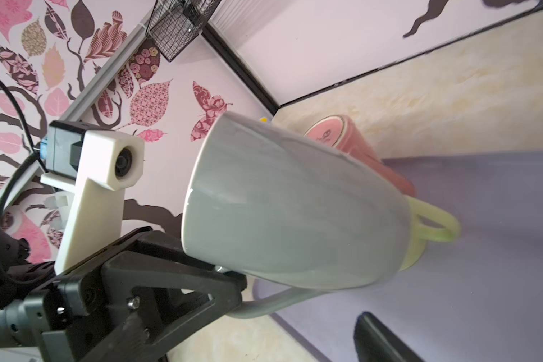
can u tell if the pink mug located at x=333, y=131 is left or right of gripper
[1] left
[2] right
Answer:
[2] right
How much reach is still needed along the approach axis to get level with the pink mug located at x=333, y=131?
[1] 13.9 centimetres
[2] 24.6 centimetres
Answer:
[2] 24.6 centimetres
